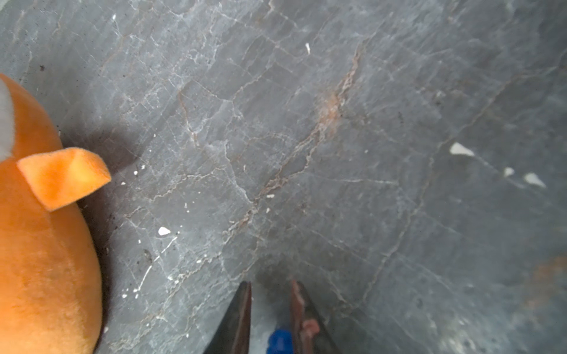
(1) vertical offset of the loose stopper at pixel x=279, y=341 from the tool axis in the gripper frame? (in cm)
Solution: down 1.9
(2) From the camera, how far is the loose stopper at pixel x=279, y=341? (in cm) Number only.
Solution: 9.3
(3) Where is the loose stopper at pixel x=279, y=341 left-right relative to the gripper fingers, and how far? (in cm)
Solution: right 0.3
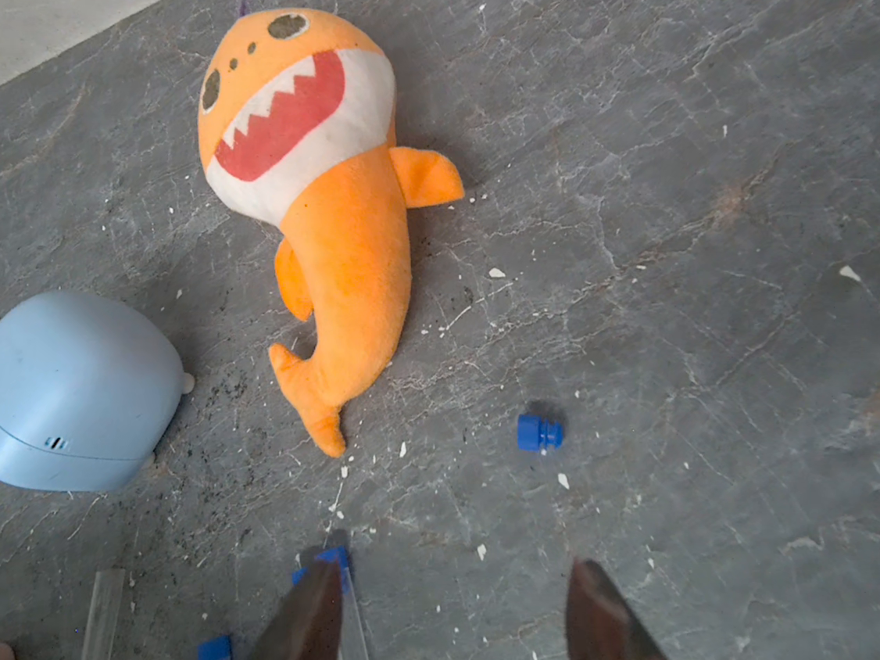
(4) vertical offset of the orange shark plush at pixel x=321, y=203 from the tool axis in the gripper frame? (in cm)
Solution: up 0.5
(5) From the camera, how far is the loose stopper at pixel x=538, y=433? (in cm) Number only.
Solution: 24.6
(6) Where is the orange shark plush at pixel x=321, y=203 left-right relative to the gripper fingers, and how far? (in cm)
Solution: left 7.0
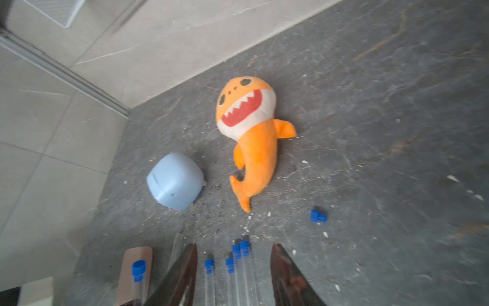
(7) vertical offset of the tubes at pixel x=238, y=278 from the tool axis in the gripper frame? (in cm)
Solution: down 20.5
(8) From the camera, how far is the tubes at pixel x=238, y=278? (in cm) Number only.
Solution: 27.7
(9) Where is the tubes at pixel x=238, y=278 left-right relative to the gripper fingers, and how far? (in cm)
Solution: right 0.4
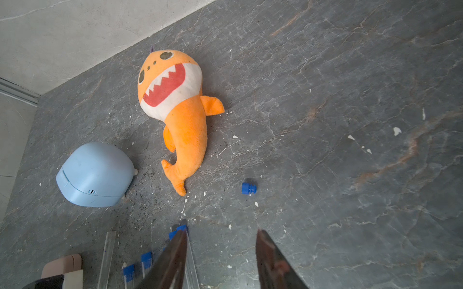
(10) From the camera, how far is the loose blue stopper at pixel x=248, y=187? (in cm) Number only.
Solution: 23.3
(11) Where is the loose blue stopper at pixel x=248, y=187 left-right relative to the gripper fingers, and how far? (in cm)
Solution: right 3.5
